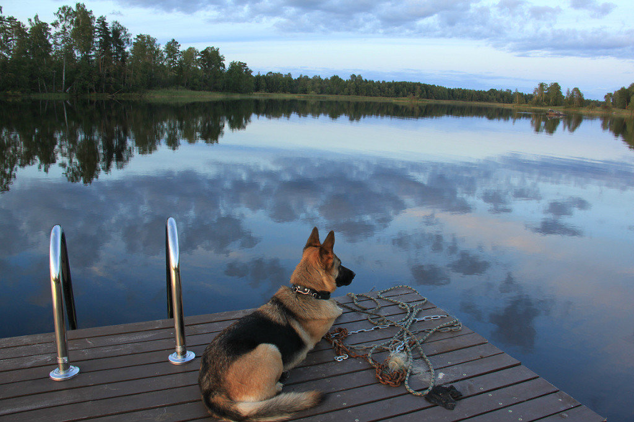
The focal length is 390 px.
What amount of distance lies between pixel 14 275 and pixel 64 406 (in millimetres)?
4898

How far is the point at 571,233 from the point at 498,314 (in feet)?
18.4

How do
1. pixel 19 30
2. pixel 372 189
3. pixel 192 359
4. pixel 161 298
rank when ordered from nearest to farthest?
pixel 192 359
pixel 161 298
pixel 372 189
pixel 19 30

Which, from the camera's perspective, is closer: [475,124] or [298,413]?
[298,413]

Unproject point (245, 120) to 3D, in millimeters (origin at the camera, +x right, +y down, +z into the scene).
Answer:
(-6504, -8250, 35188)

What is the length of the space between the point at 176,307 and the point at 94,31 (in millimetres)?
82464

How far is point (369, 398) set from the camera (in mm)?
3293

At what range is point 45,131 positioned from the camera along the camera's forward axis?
73.0ft

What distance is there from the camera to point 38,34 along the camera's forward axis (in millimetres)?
62375

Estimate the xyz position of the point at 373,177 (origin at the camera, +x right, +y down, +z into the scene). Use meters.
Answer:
(2.18, -1.29, 15.05)

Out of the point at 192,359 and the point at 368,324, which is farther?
the point at 368,324

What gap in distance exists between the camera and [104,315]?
5801 mm

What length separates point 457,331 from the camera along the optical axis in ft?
14.7

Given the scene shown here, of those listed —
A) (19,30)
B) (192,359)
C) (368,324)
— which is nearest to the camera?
(192,359)

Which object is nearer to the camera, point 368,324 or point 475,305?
point 368,324

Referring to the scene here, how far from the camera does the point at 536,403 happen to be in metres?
3.35

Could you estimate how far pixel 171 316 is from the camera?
4.92m

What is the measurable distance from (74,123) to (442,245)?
89.1 feet

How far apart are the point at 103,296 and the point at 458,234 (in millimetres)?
7989

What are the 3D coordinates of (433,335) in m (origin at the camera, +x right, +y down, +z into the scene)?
(1.33, 1.42, 4.42)

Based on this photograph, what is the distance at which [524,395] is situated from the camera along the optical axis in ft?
11.3

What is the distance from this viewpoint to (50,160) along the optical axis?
1569 cm

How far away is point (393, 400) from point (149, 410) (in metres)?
1.98
